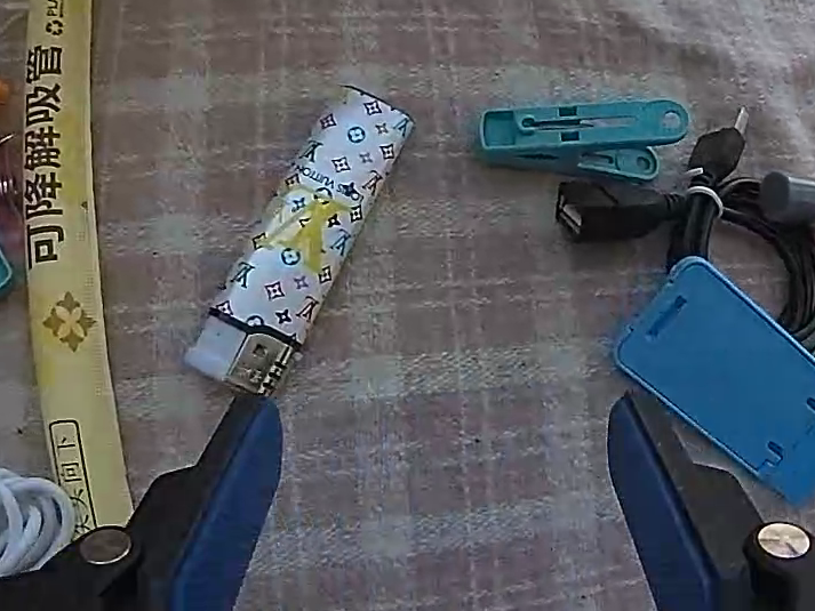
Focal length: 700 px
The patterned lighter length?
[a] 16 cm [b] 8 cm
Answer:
b
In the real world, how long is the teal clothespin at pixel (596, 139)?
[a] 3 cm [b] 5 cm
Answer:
b
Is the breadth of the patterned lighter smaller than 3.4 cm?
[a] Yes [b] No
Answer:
a
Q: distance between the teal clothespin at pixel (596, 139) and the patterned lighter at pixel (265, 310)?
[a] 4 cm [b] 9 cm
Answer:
b
